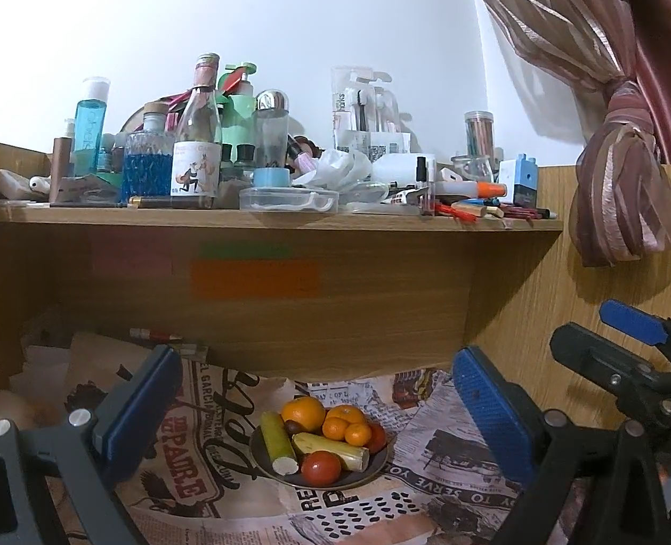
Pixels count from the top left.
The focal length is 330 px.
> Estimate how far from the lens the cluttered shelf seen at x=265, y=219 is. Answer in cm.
About 28.6 centimetres.
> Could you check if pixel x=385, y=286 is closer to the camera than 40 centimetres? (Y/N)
N
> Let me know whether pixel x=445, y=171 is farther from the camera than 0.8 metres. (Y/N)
N
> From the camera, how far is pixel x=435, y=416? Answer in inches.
Close to 21.1 inches.
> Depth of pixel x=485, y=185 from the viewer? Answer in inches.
Close to 15.7 inches.
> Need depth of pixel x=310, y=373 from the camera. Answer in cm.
57.6 centimetres.
